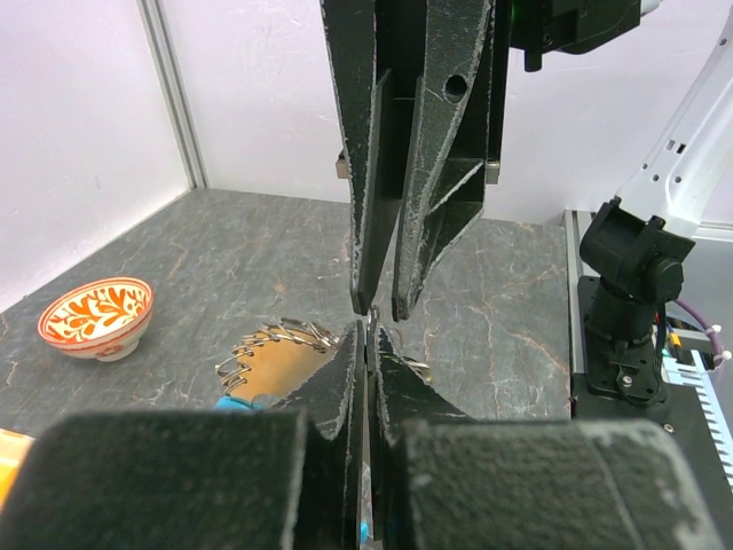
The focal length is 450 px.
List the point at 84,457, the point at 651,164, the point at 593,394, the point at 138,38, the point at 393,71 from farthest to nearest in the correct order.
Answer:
the point at 138,38
the point at 593,394
the point at 651,164
the point at 393,71
the point at 84,457

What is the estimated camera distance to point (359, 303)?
161 millimetres

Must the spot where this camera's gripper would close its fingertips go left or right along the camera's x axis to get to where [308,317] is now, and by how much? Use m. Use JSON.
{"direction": "left", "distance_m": 0.077}

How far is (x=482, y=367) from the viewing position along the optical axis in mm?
475

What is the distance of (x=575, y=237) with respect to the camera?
686 mm

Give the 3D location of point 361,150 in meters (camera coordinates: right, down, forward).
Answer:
(-0.004, -0.045, 0.162)

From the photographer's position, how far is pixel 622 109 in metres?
0.66

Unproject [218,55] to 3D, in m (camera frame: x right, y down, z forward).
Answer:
(-0.274, -0.391, 0.788)

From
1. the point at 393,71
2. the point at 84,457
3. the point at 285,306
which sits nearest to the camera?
the point at 84,457

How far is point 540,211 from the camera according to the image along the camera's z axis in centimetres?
77.8

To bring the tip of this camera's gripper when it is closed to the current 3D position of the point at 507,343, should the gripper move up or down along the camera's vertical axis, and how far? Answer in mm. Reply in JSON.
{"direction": "down", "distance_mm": 56}

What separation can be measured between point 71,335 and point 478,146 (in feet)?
1.68

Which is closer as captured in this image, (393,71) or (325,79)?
(393,71)

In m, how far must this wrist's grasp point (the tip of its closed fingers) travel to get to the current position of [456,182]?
0.07

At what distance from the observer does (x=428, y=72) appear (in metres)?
0.15

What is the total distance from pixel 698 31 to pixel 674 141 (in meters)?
0.33

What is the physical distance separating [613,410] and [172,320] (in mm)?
503

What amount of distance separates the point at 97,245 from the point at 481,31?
0.76 m

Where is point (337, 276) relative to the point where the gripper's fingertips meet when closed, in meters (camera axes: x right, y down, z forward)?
(-0.048, -0.019, 0.473)

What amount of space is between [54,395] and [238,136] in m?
0.57

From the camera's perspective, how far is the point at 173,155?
0.88m

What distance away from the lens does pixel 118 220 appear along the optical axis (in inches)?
30.53

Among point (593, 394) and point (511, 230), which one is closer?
point (593, 394)

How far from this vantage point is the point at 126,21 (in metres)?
0.73

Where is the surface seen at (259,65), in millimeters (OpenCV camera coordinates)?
(-198, -367, 776)

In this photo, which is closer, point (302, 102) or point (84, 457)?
point (84, 457)

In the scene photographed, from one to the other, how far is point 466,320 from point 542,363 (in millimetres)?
100
